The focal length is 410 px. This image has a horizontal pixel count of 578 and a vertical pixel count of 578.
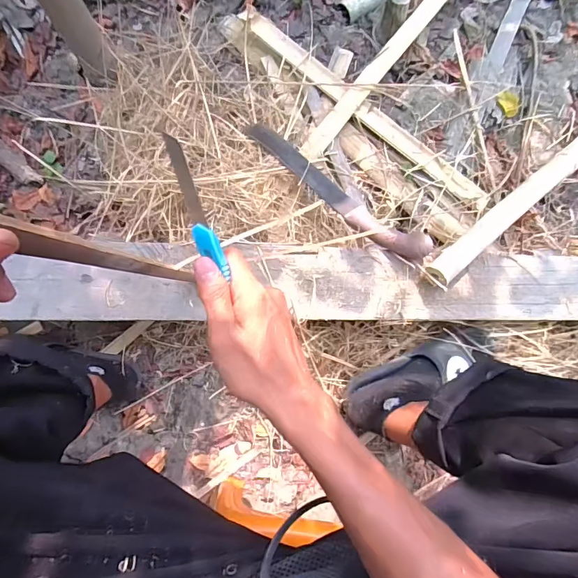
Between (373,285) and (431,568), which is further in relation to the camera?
(373,285)

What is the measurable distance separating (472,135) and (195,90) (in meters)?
0.52

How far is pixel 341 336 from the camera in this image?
0.68m

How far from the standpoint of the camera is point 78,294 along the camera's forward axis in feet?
1.83

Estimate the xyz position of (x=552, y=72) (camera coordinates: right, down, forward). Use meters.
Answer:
(0.534, -0.438, 0.821)

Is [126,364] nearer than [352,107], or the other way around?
[126,364]

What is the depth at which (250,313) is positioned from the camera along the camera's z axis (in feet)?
0.92

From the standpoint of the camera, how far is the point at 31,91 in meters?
0.78

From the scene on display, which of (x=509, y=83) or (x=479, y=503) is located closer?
(x=479, y=503)

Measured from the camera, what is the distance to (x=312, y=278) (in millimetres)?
581

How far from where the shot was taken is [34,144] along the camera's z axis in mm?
778

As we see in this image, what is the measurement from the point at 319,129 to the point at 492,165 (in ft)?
1.12

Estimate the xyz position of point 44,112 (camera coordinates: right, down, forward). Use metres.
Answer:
(-0.473, -0.342, 0.784)

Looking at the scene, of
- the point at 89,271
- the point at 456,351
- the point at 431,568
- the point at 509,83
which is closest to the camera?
the point at 431,568

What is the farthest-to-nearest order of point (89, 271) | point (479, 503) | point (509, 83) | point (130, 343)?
point (509, 83)
point (130, 343)
point (89, 271)
point (479, 503)

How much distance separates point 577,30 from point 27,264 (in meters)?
1.11

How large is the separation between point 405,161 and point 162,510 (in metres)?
0.67

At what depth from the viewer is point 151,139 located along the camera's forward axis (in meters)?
0.67

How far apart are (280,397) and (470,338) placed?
18.78 inches

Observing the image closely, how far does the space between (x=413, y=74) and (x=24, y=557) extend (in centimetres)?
91.8

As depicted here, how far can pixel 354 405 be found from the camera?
615 millimetres

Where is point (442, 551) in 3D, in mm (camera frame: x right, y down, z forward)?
(95, 162, 251)

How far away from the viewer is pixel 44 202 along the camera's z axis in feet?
2.50
